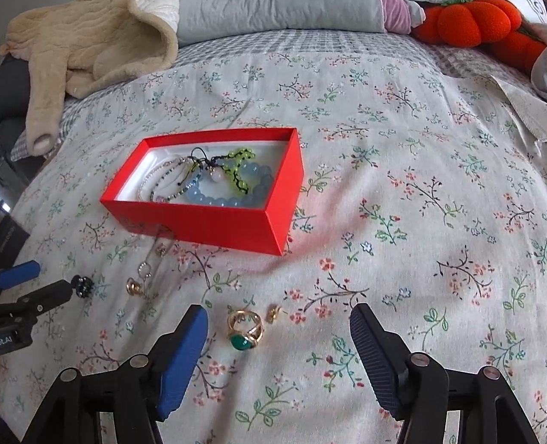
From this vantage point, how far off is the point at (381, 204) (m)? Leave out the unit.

0.218

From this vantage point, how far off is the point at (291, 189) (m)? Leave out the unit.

0.215

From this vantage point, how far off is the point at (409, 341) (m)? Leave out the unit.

0.148

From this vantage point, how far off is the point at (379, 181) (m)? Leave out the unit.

0.236

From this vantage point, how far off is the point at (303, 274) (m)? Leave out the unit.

0.191

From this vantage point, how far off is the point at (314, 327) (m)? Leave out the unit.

0.170

